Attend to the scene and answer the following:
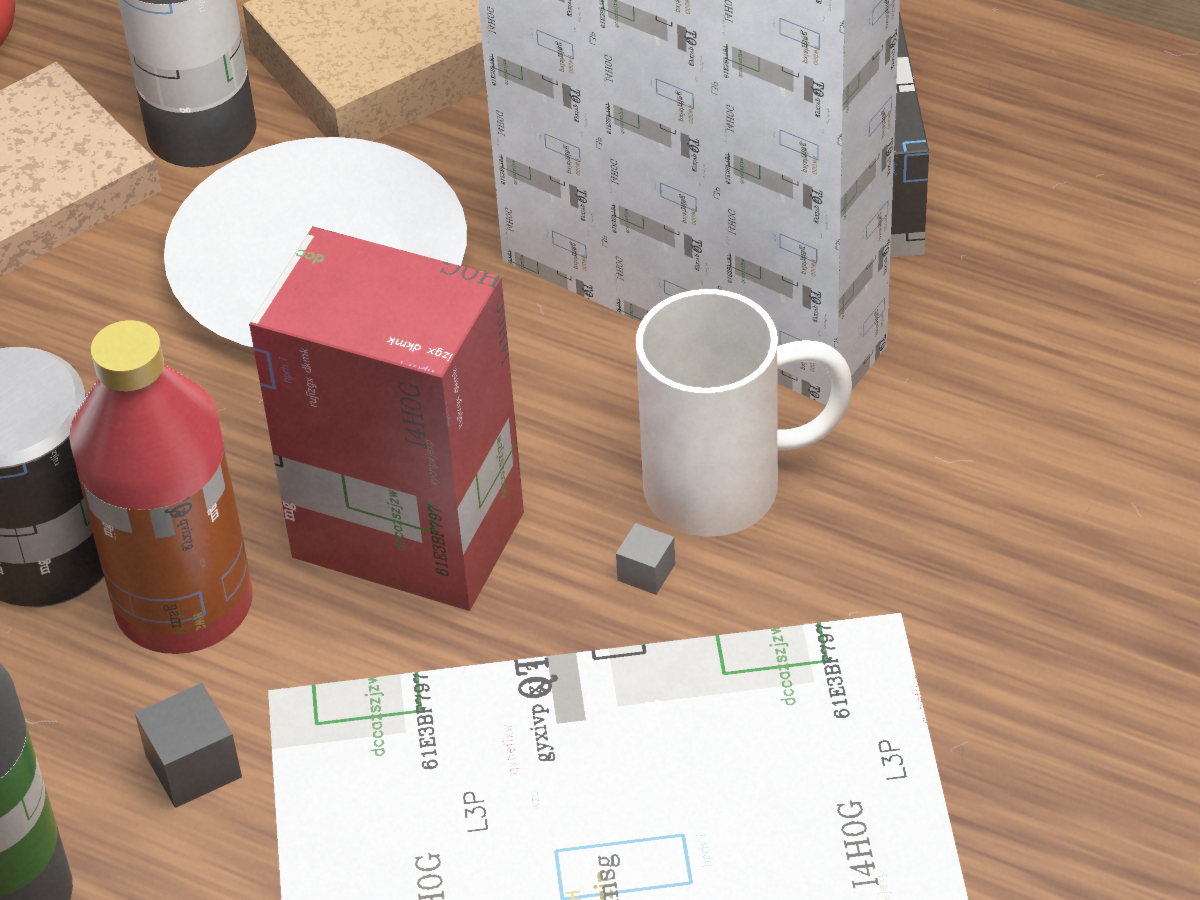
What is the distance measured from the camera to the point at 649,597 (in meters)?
1.496

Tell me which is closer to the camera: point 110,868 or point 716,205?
point 110,868

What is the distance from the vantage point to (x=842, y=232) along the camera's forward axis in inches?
58.16

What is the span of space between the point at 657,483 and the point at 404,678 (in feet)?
0.502

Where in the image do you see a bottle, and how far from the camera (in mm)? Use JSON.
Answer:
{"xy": [159, 497], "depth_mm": 1403}

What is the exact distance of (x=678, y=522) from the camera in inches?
59.75

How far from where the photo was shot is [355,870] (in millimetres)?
1402

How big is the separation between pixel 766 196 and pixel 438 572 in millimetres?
234

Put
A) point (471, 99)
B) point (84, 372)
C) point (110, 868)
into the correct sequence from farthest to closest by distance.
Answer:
point (471, 99)
point (84, 372)
point (110, 868)

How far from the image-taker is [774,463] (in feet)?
4.960

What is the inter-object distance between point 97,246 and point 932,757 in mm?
537

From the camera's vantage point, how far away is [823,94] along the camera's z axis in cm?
141.7

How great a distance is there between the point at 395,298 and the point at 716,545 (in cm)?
21.6

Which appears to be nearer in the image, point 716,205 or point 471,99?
point 716,205

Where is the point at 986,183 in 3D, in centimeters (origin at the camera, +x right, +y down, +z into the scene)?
(20.3, -14.0, 166.9)

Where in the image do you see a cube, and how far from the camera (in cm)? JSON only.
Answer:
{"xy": [645, 558], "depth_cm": 148.6}

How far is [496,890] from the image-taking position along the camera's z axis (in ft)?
4.568

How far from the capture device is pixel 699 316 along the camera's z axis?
149.4 centimetres

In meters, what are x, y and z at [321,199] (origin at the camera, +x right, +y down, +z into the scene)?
(-0.147, -0.132, 1.675)
